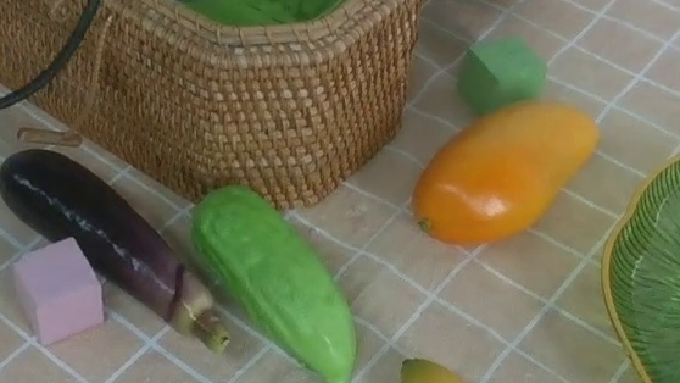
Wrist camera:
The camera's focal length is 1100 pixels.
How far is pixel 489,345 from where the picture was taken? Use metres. 0.586
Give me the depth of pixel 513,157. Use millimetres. 613
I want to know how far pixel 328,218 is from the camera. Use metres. 0.638
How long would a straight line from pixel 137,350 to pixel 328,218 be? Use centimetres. 14.0
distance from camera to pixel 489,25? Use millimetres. 772
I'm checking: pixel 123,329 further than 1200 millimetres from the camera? no
